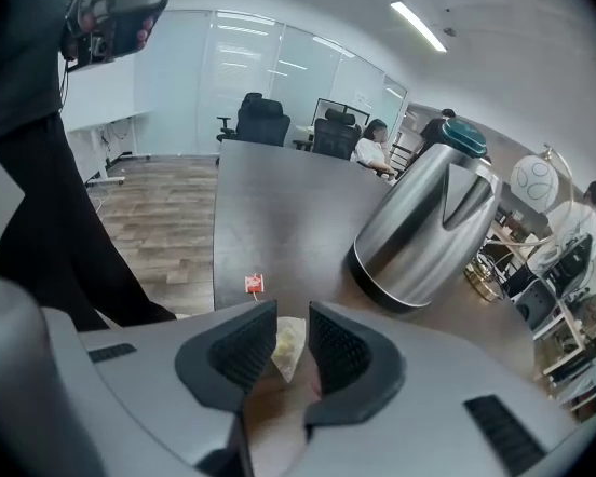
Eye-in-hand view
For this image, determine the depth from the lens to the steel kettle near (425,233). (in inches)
5.9in
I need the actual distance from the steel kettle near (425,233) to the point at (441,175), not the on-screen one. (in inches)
2.5in
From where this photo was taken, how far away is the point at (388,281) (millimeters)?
186mm
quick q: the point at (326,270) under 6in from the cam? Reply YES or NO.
NO
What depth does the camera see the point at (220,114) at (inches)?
81.1in
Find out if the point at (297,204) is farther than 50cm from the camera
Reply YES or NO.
NO
